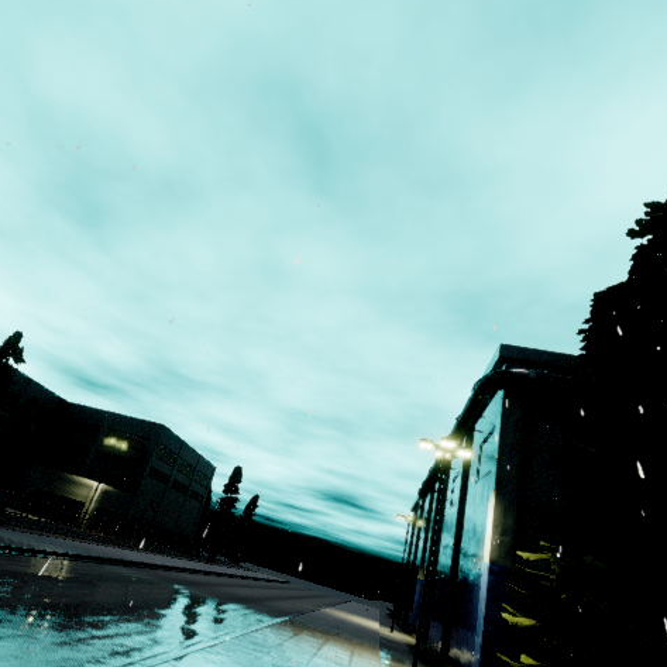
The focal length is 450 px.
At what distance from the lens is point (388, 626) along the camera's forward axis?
45.4m

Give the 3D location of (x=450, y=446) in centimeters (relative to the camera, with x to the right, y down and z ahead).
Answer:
(546, 556, 2170)

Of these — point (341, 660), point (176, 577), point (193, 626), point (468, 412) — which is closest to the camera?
point (193, 626)

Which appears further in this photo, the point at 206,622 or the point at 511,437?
the point at 511,437

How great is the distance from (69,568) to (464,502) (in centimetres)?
2388

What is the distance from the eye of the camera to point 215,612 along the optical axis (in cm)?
1961

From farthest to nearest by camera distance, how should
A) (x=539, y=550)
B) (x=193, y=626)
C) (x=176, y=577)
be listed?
(x=176, y=577), (x=539, y=550), (x=193, y=626)

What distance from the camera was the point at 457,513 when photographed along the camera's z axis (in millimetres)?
30185

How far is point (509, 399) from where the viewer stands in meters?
23.6

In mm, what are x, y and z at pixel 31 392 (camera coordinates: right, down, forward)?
(-40056, 8223, 55723)

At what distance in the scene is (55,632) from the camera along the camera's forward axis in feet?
30.9

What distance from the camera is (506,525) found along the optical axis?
20.6 metres

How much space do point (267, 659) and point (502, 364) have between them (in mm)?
18316

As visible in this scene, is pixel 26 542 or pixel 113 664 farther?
pixel 26 542

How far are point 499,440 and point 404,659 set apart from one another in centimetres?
1294

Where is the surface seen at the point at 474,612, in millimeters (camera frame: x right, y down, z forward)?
(6995, 14179, 22360)

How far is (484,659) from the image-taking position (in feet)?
59.2

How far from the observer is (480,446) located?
29.9 meters

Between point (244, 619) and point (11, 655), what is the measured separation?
601 inches

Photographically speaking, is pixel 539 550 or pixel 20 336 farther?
pixel 20 336

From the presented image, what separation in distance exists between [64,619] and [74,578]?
7.67 m

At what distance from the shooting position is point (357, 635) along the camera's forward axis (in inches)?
1029

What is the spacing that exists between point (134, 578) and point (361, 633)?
48.7 ft
